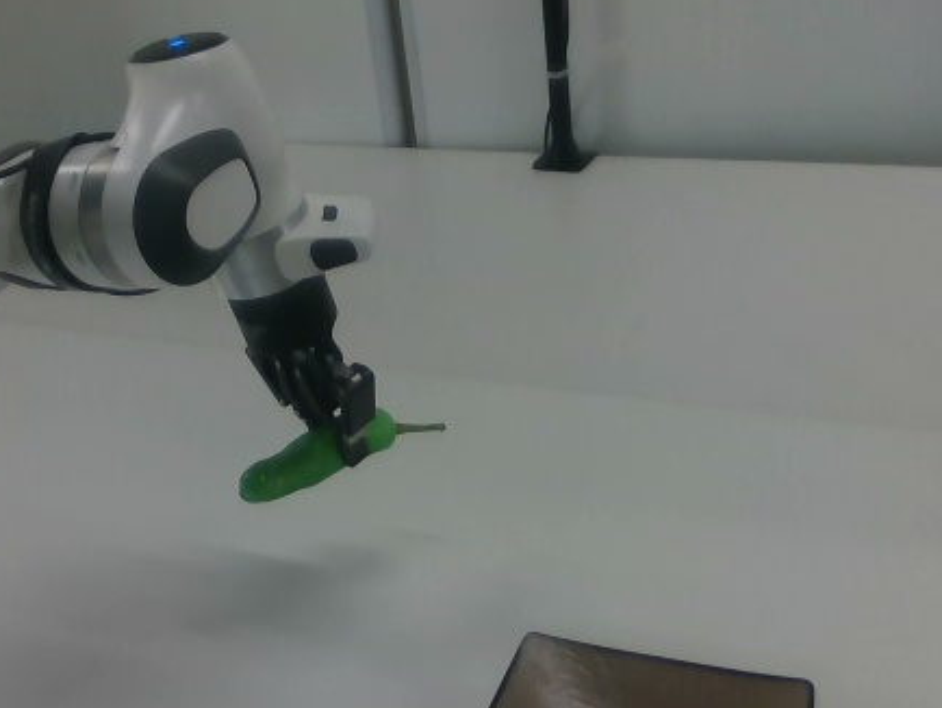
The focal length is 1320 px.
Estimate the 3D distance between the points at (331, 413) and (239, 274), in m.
0.146
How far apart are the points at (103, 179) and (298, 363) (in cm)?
23.8
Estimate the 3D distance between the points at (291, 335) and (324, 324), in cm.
2.8
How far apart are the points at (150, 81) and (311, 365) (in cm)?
24.9
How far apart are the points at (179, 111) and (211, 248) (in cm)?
9.0
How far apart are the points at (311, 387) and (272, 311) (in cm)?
7.9
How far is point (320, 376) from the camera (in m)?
1.000
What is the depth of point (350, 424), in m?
1.009
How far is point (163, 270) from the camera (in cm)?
83.4
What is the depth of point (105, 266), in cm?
84.5
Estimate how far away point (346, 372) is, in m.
0.986
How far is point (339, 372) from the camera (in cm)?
98.6
